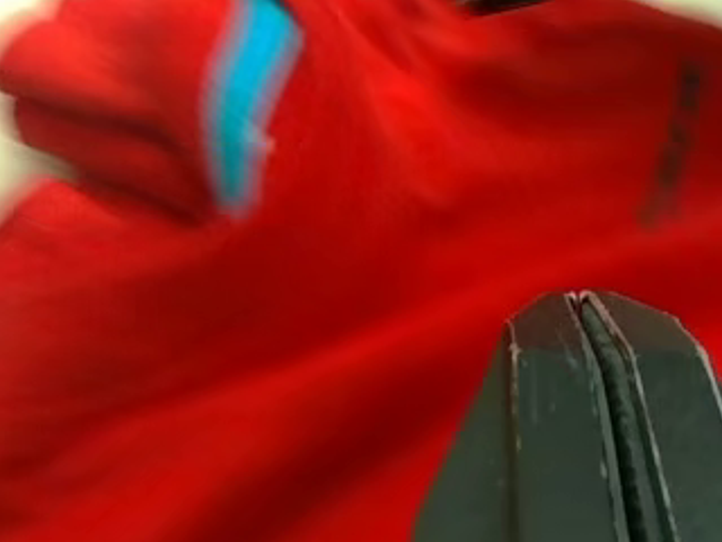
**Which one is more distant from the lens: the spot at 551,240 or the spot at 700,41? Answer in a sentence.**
From the camera's viewpoint, the farther of the spot at 551,240 and the spot at 700,41 is the spot at 700,41.

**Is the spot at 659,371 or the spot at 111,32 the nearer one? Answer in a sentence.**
In the comparison between the spot at 659,371 and the spot at 111,32, the closer to the camera is the spot at 659,371.

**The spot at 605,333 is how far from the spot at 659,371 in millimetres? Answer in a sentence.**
A string stretched from the spot at 659,371 to the spot at 605,333 would measure 8mm.

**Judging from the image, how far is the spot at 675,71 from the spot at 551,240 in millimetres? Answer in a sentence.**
Measured in 3D, the distance from the spot at 675,71 to the spot at 551,240 is 60mm.

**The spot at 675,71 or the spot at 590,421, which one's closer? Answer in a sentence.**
Between the spot at 675,71 and the spot at 590,421, the nearer to the camera turns out to be the spot at 590,421.

